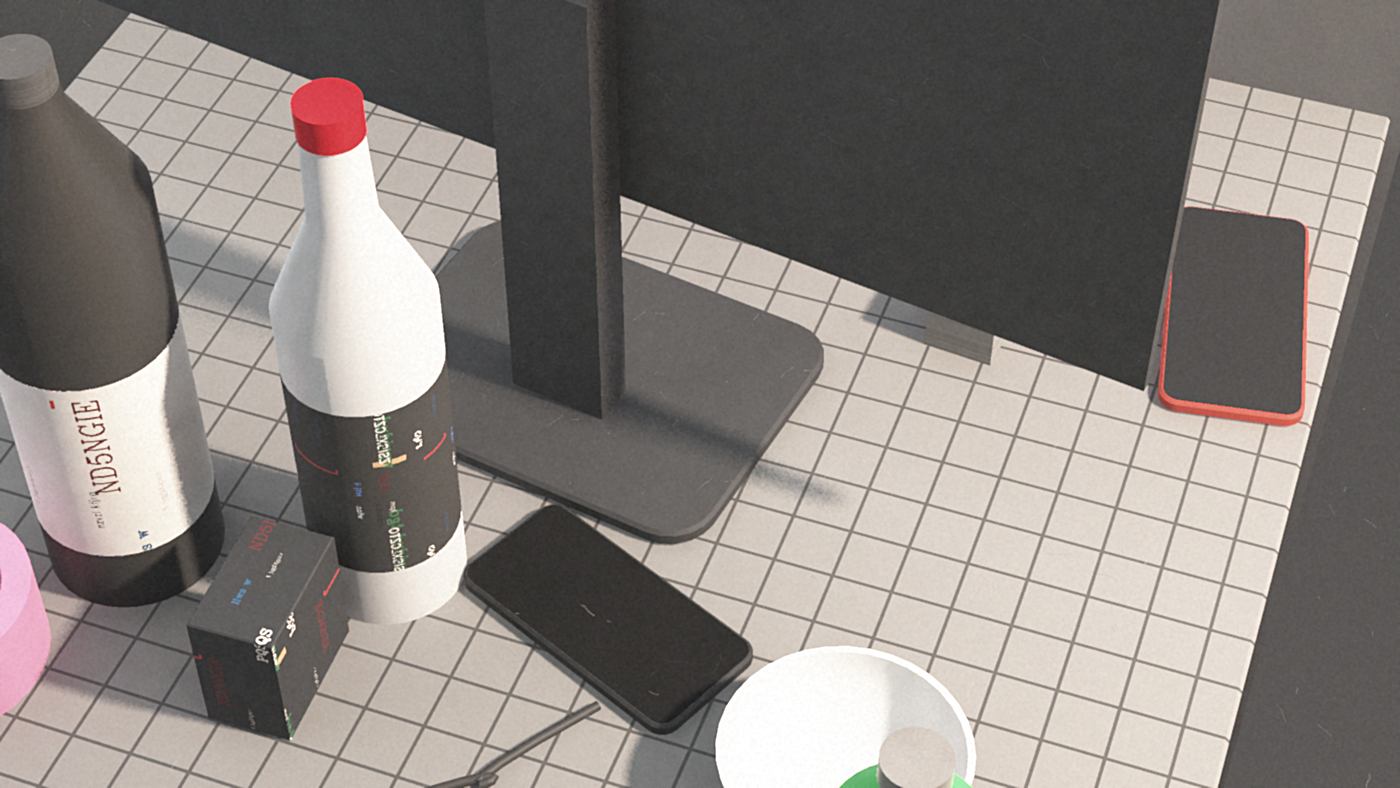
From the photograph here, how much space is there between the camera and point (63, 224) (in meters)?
1.042

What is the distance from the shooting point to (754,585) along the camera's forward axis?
1224mm

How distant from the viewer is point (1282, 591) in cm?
231.4

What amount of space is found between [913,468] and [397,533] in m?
0.282

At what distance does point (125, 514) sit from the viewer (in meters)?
1.165

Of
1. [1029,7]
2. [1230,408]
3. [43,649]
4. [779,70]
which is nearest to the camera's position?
[1029,7]

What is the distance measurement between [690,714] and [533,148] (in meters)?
0.280

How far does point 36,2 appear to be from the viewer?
293.1 cm

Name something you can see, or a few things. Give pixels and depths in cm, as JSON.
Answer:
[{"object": "monitor", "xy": [778, 150], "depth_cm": 113.0}, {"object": "box", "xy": [269, 627], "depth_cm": 111.4}]

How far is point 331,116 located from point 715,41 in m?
0.191

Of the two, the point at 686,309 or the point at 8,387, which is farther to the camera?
the point at 686,309

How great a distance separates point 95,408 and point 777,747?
13.79 inches

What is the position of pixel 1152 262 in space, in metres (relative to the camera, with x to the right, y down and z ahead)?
(0.196, -0.057, 1.061)

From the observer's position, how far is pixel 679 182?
3.864 feet

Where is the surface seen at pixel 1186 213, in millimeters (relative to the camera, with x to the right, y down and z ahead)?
(279, -103, 1403)

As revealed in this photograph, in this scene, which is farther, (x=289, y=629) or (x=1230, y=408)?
(x=1230, y=408)

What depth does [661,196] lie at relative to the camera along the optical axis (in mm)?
1191

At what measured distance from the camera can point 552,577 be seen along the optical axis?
1217mm
